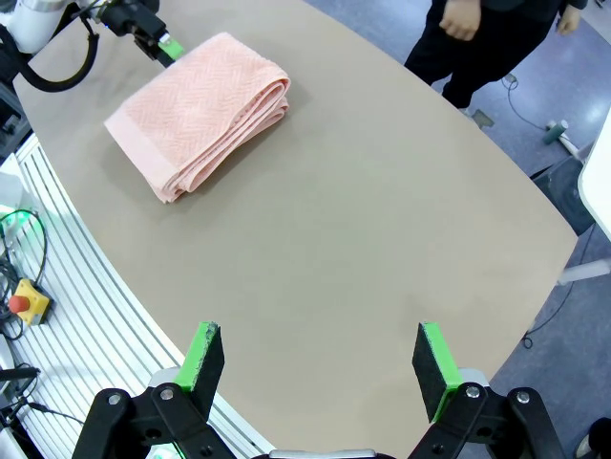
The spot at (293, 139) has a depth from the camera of 21.1 inches.
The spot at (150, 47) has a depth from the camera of 18.4 inches.
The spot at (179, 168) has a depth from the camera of 18.2 inches.
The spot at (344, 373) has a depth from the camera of 17.9 inches.
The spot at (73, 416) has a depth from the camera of 22.3 inches.
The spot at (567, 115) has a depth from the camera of 60.6 inches.
